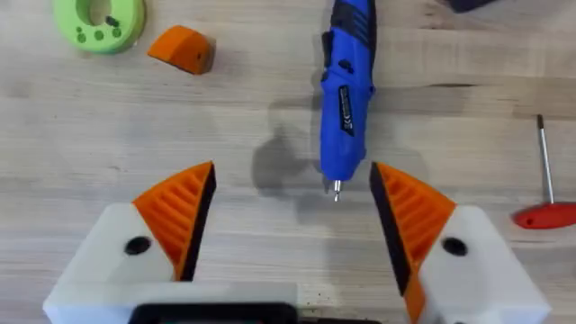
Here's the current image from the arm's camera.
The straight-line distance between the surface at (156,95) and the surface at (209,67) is seven centimetres.
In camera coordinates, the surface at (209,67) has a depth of thirty-six centimetres.
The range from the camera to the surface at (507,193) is thirty-seven centimetres.
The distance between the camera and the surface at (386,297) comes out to thirty-nine centimetres.
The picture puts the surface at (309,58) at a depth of thirty-six centimetres.
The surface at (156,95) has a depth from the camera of thirty-seven centimetres.
